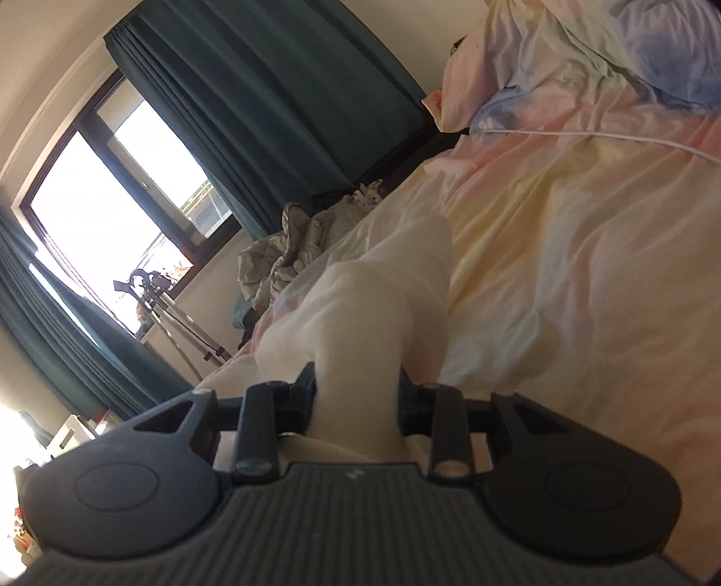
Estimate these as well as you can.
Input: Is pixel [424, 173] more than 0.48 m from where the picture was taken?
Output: yes
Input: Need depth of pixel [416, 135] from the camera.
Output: 1.67 m
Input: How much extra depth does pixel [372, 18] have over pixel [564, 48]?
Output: 0.96 m
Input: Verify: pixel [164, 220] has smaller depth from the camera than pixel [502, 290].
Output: no
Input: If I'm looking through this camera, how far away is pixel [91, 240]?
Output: 1.70 m
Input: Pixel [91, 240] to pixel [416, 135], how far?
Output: 2.12 m
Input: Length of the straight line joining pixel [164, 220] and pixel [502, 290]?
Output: 1.92 m
